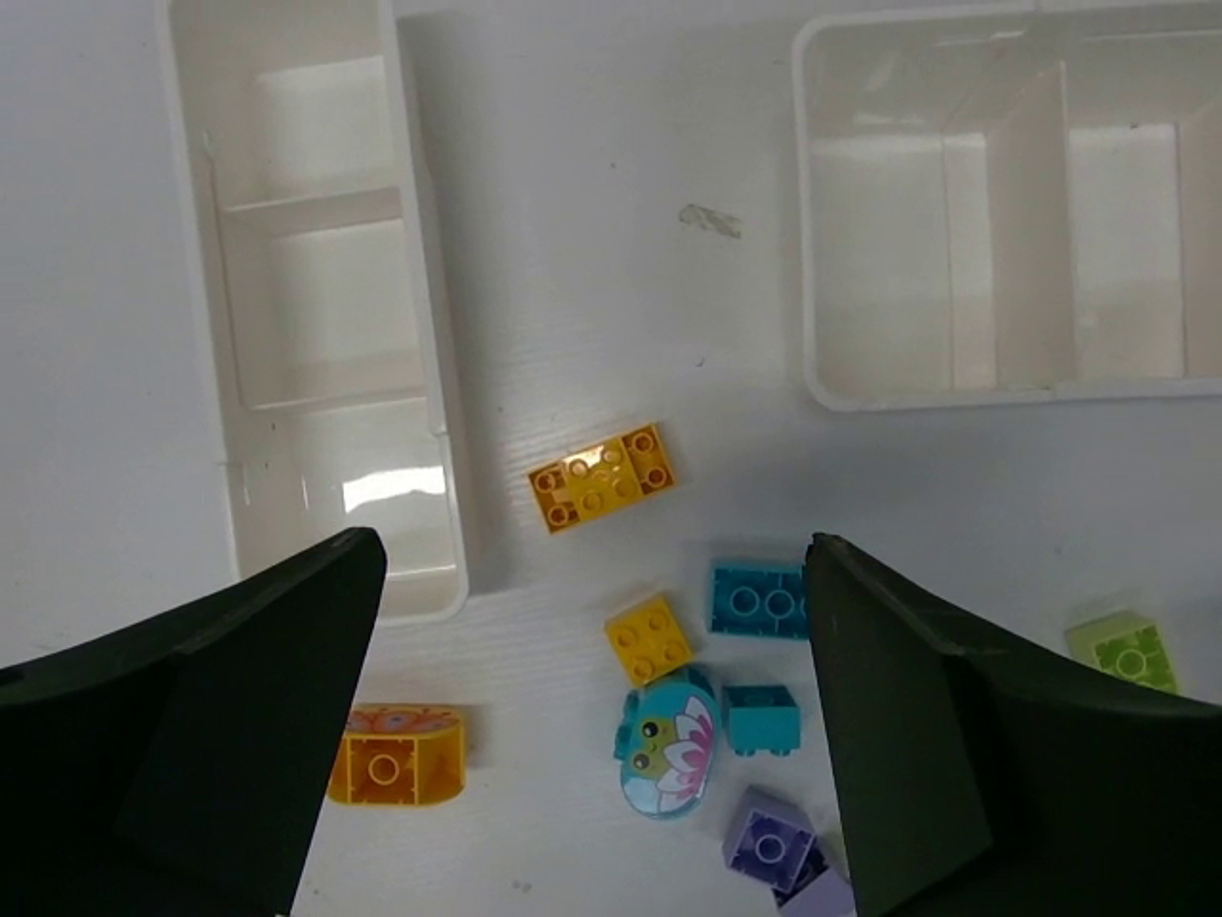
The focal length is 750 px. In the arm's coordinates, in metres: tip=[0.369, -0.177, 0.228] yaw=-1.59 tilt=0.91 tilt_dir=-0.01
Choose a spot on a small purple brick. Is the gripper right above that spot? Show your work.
Small purple brick: pixel (770, 835)
Where the gripper would land: (603, 514)
Offset right in the picture ≈ 0.077 m
Offset up in the picture ≈ -0.147 m
Picture right, in the arm's axes = (cos(yaw), sin(yaw)) = (cos(-1.59), sin(-1.59)) = (-0.019, -1.000)
Picture up, in the arm's axes = (-sin(yaw), cos(yaw)) = (1.000, -0.019)
Move = offset right × picture right + offset up × picture up = 0.077 × (-0.019, -1.000) + (-0.147) × (1.000, -0.019) = (-0.148, -0.074) m
Target = tip + move = (0.369, -0.177) + (-0.148, -0.074) = (0.221, -0.251) m
Length of the move = √((-0.148)² + (-0.074)²) = 0.165 m
Lined up (within 0.02 m)? 0.165 ≥ 0.02, so no
